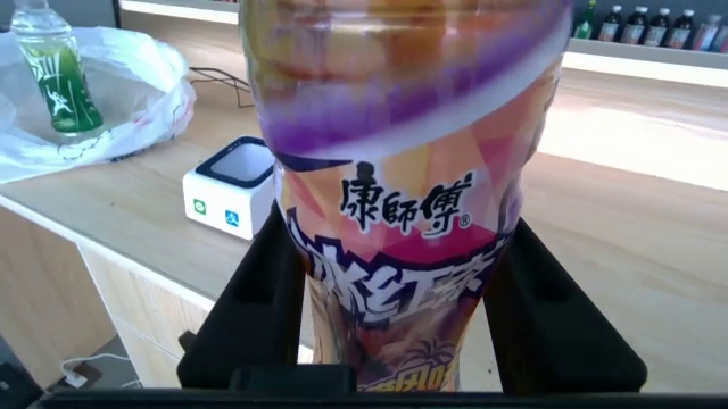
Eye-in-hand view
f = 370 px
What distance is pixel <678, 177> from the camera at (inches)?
Roughly 21.1 inches from the viewpoint.
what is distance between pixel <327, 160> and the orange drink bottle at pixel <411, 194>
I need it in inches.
That's roughly 0.7 inches.
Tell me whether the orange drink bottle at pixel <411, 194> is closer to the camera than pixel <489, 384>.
yes
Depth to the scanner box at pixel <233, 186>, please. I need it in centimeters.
Around 38.0 centimeters.
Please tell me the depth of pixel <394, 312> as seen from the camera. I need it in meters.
Looks like 0.088 meters.
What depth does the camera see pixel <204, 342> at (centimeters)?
Looks like 7.2 centimeters.
